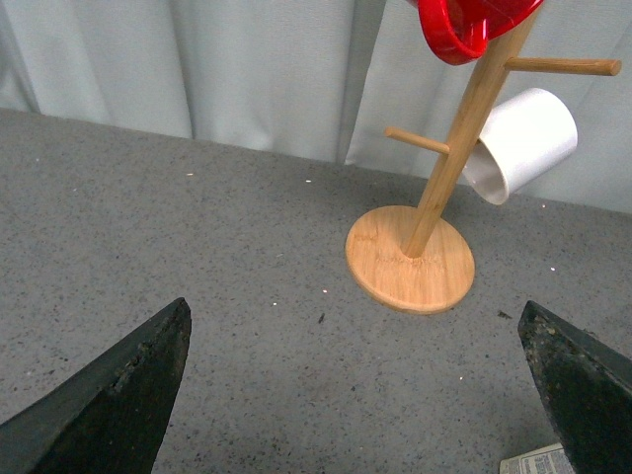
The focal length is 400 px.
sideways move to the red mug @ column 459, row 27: 6 cm right
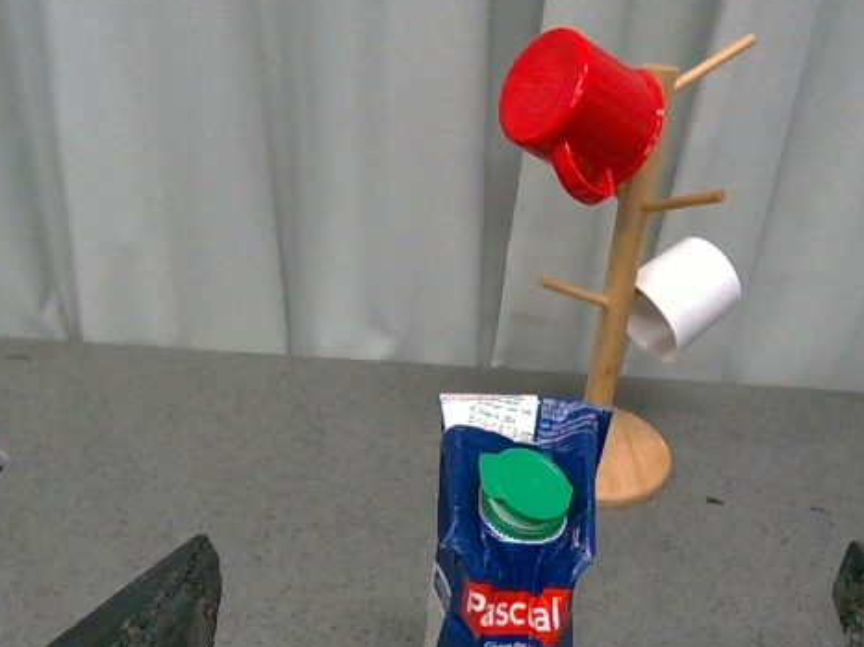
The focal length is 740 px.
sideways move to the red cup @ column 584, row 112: 6 cm right
